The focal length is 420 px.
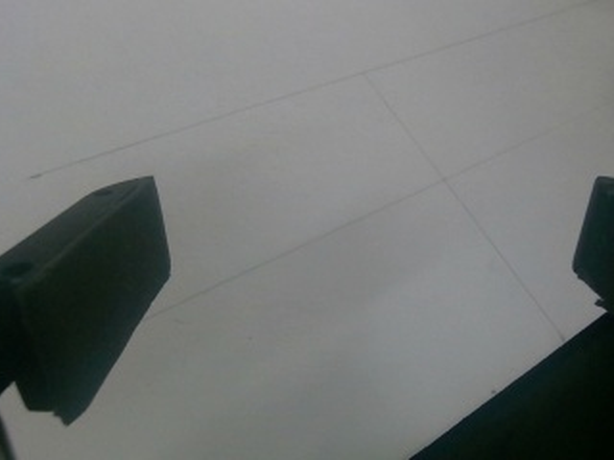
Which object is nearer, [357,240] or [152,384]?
[152,384]

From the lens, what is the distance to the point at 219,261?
0.205 meters

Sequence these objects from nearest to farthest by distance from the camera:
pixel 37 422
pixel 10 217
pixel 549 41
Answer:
pixel 37 422 < pixel 10 217 < pixel 549 41

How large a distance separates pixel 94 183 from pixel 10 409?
0.104 metres

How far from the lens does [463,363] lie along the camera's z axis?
192 mm

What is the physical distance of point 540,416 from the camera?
0.184 m

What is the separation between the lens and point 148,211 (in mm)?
83

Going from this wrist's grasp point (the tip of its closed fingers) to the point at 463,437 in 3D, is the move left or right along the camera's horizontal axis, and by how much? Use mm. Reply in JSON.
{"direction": "right", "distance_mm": 54}

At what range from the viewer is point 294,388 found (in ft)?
0.594

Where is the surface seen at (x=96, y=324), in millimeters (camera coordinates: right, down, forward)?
(-33, 15, 69)

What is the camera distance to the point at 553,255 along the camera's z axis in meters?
0.223

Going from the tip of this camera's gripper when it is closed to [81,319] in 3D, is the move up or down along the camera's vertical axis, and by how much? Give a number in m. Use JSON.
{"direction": "down", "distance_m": 0.018}

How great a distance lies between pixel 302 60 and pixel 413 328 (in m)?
0.183

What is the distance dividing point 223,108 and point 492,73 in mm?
187

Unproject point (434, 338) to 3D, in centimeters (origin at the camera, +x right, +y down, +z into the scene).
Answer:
(6.2, 5.2, 19.6)

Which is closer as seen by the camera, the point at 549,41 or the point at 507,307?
the point at 507,307

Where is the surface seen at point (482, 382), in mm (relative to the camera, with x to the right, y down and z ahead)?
(83, 72, 189)

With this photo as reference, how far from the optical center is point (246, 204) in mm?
220

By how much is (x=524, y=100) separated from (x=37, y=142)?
0.296 m

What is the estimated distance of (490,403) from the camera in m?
0.184

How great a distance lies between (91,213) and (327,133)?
0.188m

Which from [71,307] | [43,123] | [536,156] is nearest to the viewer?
[71,307]

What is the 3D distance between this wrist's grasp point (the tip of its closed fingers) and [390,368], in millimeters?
109

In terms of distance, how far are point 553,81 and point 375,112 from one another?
0.143m

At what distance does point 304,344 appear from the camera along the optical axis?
0.624 feet

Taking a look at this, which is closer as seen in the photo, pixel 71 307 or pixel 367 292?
pixel 71 307

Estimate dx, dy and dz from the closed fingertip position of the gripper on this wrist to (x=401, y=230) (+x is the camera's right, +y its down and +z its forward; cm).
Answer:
(3.7, 0.5, 11.4)
